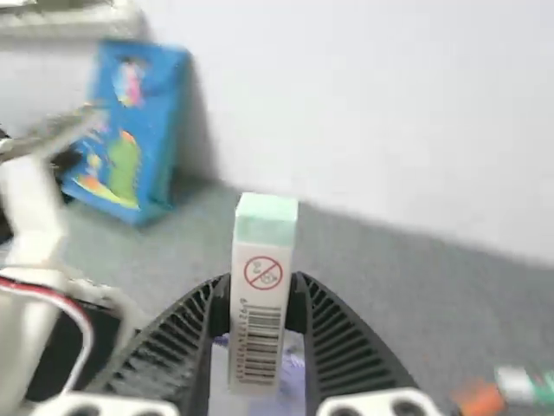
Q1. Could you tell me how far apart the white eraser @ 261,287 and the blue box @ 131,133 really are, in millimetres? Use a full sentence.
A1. The vector from the white eraser @ 261,287 to the blue box @ 131,133 has a length of 559 mm.

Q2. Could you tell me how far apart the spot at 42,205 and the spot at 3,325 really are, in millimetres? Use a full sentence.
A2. The vector from the spot at 42,205 to the spot at 3,325 has a length of 45 mm.

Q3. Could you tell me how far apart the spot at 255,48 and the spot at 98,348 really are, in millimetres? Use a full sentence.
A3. The vector from the spot at 255,48 to the spot at 98,348 has a length of 468 mm.

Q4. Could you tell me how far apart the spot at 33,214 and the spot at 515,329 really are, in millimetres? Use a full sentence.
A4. The vector from the spot at 33,214 to the spot at 515,329 has a length of 409 mm.

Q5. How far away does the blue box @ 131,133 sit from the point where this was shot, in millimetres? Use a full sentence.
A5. Looking through the camera, the blue box @ 131,133 is about 602 mm away.

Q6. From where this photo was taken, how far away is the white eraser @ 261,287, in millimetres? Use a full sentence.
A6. The camera sees the white eraser @ 261,287 at a depth of 110 mm.

